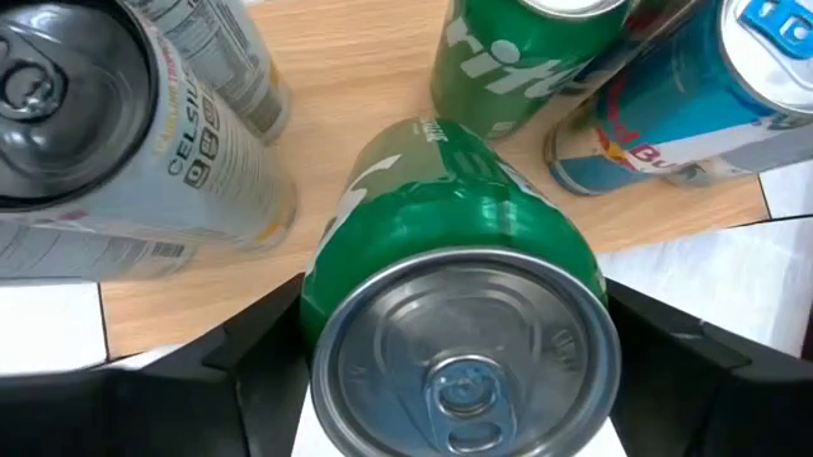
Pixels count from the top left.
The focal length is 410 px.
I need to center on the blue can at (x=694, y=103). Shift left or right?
right
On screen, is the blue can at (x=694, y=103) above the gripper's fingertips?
yes
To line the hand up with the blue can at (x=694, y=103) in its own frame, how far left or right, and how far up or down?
3.5 in right, then 1.8 in up
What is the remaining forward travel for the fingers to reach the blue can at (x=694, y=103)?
1.9 in
